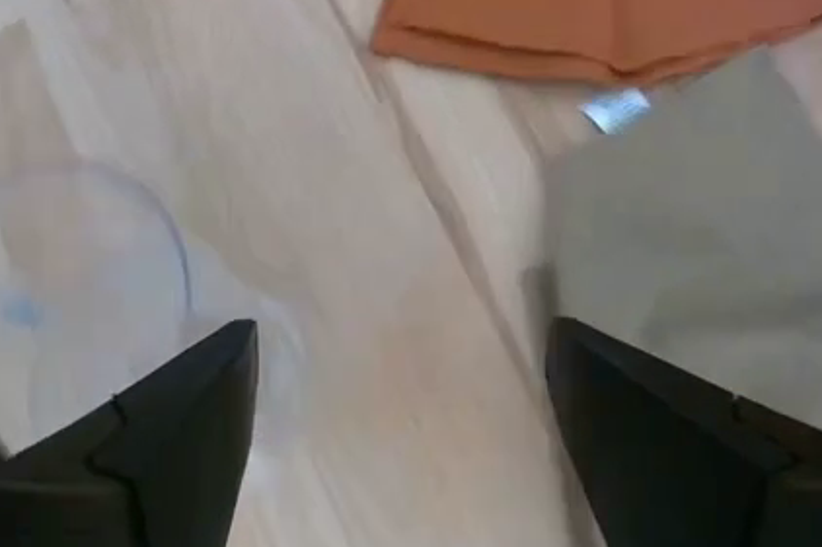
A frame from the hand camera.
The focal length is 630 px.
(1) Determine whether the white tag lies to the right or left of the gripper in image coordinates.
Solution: Right.
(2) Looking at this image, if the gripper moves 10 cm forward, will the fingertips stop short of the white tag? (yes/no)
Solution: Yes.
